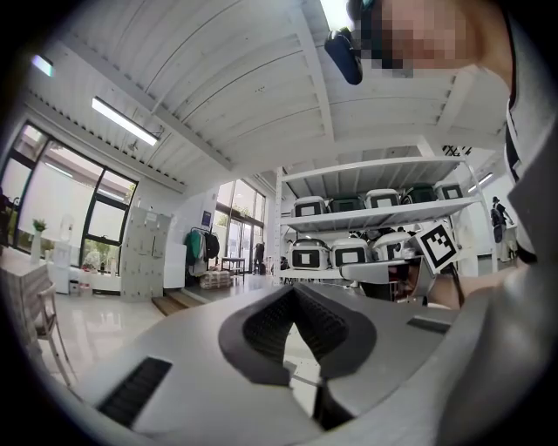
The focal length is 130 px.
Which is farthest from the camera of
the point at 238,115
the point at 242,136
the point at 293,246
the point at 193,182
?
the point at 193,182

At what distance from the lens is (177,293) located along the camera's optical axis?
197.9 centimetres

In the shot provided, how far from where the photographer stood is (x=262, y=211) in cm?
575.7

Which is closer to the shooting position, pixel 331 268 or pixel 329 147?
pixel 331 268

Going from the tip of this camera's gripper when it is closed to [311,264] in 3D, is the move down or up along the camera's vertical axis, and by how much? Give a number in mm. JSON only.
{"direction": "down", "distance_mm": 272}

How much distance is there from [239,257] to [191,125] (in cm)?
395.3

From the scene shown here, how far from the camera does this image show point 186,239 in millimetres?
2627

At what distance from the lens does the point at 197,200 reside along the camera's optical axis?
307.5 cm

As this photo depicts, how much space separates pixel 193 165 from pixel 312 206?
2.525 metres

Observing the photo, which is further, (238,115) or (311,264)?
(238,115)

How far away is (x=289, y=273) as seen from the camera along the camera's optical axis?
0.927 meters

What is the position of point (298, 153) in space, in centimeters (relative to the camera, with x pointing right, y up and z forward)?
(18.8, 102.6, 185.6)

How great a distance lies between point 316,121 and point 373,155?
285.2 centimetres

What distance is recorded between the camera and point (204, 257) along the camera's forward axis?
275.0 cm

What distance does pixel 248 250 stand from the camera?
4.758 meters

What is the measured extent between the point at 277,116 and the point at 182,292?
347.3 centimetres

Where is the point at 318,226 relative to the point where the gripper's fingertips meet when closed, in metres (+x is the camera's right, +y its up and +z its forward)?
(0.302, 0.001, 1.124)

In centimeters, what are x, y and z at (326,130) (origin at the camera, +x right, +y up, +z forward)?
(52.0, 118.1, 146.2)

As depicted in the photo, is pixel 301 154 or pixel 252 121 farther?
pixel 301 154

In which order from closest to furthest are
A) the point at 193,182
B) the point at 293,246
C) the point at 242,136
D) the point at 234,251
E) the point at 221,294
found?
the point at 293,246
the point at 242,136
the point at 221,294
the point at 193,182
the point at 234,251

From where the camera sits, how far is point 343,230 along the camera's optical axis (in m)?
1.352

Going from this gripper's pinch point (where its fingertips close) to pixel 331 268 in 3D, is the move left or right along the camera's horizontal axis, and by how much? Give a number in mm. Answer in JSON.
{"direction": "right", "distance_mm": 344}

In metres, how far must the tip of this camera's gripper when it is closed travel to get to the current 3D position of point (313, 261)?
0.908

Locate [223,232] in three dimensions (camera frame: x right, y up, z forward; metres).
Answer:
(-1.973, -0.339, 3.923)

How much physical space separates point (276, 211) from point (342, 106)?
1.554m

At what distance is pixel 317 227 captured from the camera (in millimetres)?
1277

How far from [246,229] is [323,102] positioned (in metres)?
4.458
